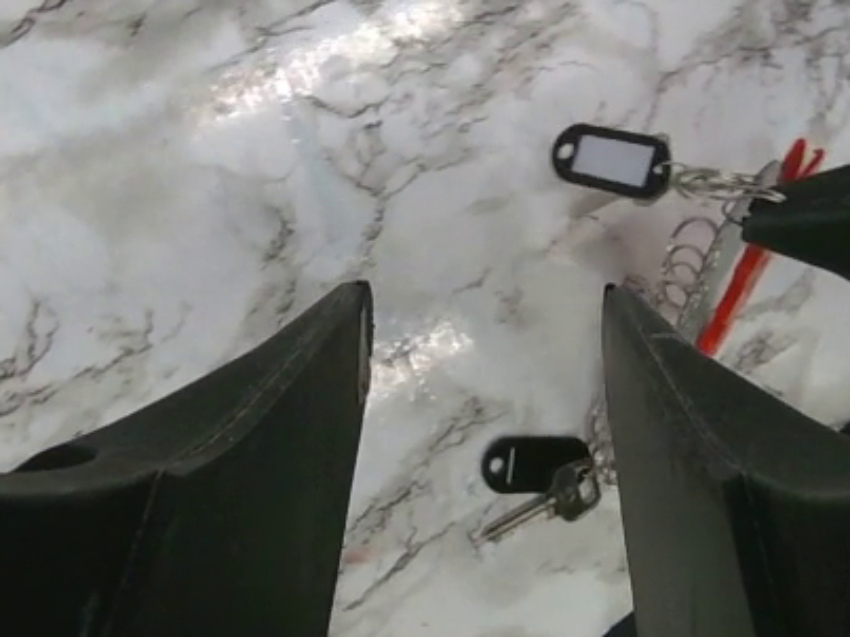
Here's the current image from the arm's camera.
* **the black tag located at column 610, row 159 physical width (centimetres):** 2.2
* **the black tag located at column 610, row 159 distance from viewpoint (centimetres):** 29.2
* **the black tag located at column 610, row 159–the key located at column 572, row 494 distance (centimetres):** 14.1
